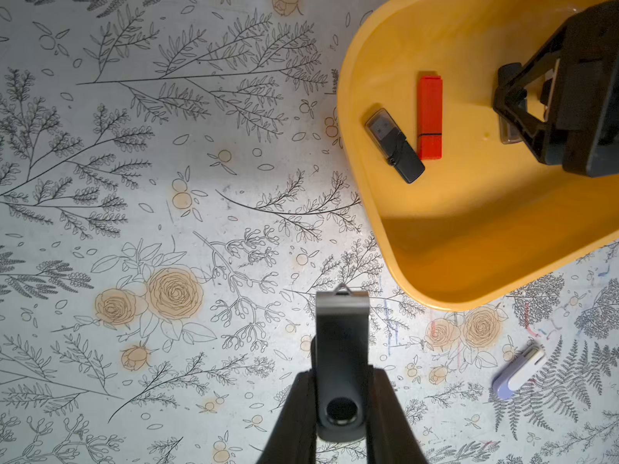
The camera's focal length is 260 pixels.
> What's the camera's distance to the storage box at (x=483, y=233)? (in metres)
0.205 metres.
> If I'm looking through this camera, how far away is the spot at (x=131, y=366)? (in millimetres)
213 millimetres.
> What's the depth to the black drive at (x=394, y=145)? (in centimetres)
18.6 centimetres.
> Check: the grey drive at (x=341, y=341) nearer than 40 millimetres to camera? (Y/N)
N.
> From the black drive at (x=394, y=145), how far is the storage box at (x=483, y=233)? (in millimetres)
104 millimetres.
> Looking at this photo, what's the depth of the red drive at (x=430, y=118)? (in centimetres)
18.4 centimetres.
